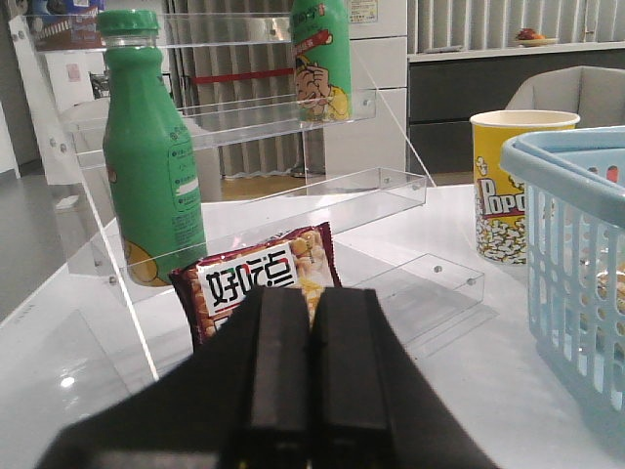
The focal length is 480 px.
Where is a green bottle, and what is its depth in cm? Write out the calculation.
Location: (148, 146)
Edge pixels: (105, 153), (190, 138)
Apparent span = sqrt((190 - 105)^2 + (153 - 138)^2) = 86 px
Physical span ≈ 6.2 cm
Depth = focal length * physical span / apparent span = 480 * 6.2 / 86 = 34.6 cm
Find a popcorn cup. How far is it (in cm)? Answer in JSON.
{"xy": [500, 194], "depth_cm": 57.2}
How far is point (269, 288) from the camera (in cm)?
11.2
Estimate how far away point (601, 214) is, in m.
0.270
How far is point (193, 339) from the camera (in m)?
0.352
